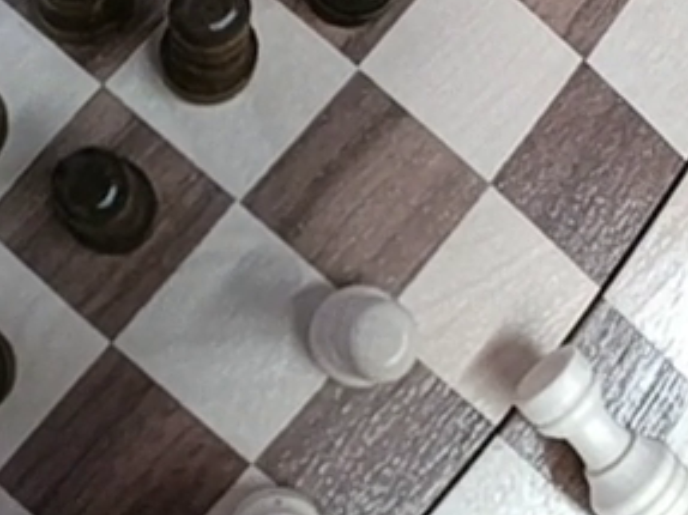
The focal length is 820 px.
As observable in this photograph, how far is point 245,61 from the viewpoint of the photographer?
4.95 inches

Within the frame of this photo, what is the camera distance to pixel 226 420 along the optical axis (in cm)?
13.0

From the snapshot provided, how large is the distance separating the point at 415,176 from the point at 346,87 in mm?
19

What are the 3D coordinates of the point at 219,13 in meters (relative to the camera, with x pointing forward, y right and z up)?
(0.107, -0.016, 0.033)

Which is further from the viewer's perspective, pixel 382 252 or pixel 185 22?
pixel 382 252

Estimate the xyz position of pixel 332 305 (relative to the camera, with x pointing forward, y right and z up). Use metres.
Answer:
(0.126, -0.002, -0.007)

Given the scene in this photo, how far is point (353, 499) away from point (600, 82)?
8.5 cm

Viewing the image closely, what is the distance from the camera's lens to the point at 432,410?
135 mm

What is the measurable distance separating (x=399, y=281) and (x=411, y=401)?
0.065 ft

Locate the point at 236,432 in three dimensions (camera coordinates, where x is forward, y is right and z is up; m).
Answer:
(0.130, -0.017, -0.028)

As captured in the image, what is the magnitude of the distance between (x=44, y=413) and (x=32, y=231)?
30mm

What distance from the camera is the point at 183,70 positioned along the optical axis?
12.3 centimetres

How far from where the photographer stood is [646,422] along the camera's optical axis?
0.142 m

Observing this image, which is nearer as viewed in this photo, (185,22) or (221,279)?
(185,22)

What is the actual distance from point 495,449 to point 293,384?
36 mm

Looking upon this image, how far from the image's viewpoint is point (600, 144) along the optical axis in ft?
0.471

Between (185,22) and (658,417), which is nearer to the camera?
(185,22)

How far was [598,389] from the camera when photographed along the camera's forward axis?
0.419 feet

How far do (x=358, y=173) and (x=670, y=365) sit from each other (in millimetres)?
67

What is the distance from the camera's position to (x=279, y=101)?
134mm

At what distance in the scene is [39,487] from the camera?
0.124 metres
